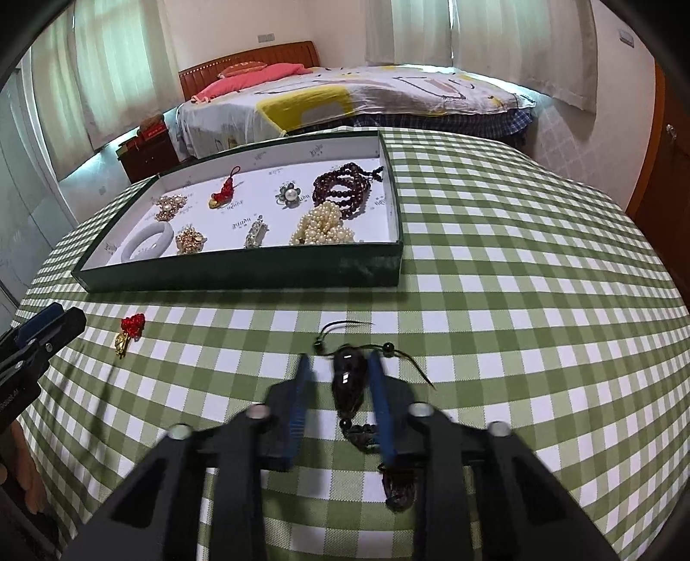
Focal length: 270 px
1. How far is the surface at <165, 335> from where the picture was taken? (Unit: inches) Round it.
Roughly 6in.
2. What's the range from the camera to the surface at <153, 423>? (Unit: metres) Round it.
Roughly 0.12m.
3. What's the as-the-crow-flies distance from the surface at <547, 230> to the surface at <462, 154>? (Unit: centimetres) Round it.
Roughly 16cm.
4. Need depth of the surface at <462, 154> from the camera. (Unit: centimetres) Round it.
Roughly 28cm.
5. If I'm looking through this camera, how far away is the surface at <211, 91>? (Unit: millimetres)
Roughly 1391mm.
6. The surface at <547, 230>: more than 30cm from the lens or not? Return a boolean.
False
